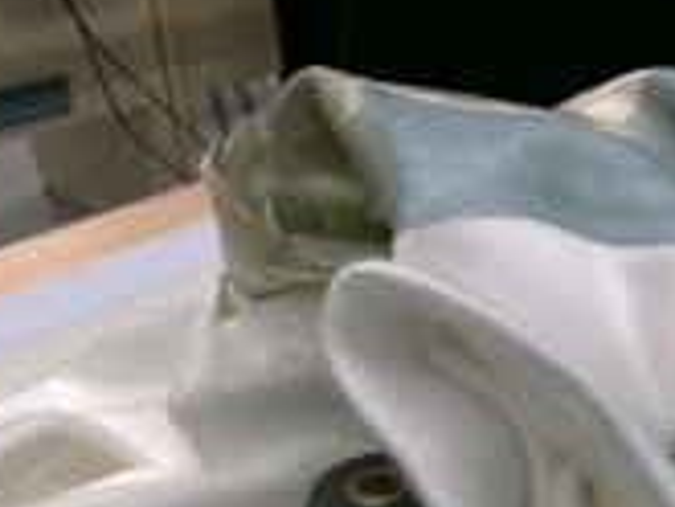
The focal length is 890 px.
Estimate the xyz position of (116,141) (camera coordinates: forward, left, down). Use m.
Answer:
(1.773, 0.391, -0.205)

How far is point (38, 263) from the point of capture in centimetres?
51.7

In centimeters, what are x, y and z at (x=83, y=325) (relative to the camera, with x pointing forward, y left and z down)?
(42.4, 10.8, 3.2)

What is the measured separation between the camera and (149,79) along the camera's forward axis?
5.254ft

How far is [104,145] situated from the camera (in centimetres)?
181.3

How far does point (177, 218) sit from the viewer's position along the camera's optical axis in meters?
0.56

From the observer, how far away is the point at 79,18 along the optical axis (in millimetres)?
1491

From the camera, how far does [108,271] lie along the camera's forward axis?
48.0 centimetres

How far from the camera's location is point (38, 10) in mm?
1453

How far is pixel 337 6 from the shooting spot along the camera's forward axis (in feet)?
4.75

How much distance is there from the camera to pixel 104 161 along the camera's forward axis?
1838mm
